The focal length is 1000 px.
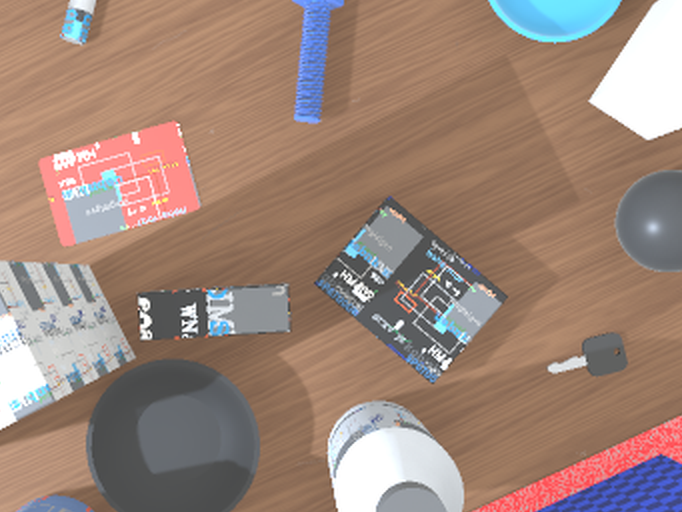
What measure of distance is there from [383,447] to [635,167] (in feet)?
0.81

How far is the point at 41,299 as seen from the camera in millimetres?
434

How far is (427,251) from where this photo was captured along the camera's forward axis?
22.06 inches

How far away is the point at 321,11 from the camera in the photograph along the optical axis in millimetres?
571

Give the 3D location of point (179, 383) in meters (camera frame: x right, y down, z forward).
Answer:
(-0.094, 0.074, 0.571)

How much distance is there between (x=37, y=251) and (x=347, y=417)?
0.21 meters

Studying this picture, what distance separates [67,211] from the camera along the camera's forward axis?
57.8 cm

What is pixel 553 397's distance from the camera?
0.59 meters

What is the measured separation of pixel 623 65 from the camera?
56.4 cm

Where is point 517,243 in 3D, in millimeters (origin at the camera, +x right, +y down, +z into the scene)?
(102, -7, 592)

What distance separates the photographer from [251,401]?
0.58 metres

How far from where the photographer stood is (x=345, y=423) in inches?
21.90
